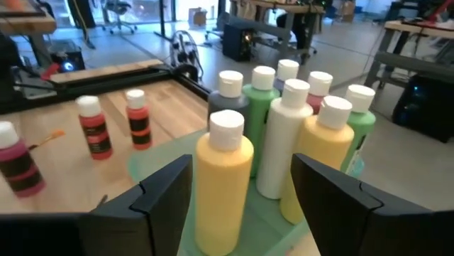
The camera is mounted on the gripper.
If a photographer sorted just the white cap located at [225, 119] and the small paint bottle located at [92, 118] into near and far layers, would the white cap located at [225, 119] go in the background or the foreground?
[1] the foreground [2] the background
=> [1] the foreground
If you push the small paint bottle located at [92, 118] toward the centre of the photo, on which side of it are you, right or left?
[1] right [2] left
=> [2] left
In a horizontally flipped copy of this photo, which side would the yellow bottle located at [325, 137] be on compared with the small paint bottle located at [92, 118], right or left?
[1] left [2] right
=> [1] left
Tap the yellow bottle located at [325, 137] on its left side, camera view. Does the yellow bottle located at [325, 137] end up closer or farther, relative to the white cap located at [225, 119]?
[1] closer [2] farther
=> [2] farther
